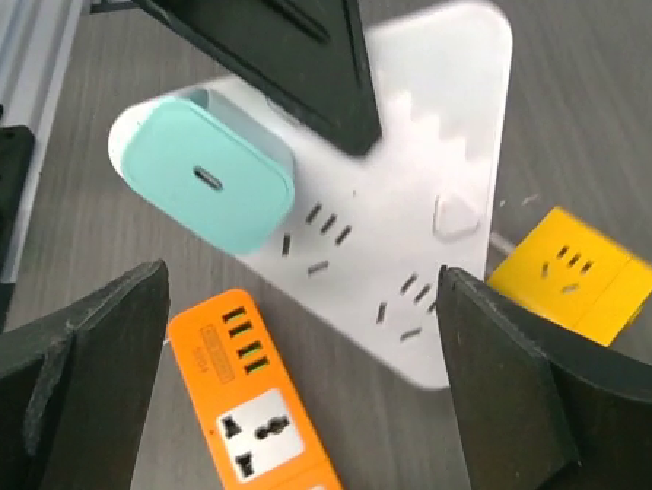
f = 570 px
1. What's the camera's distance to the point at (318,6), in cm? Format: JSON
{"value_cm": 16.2}
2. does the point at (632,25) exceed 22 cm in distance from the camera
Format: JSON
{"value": true}
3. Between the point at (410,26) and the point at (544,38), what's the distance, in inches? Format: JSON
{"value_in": 12.0}
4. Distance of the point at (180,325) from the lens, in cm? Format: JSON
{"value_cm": 30.6}
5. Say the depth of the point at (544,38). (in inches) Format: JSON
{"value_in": 17.0}
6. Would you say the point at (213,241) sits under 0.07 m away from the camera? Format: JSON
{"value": false}
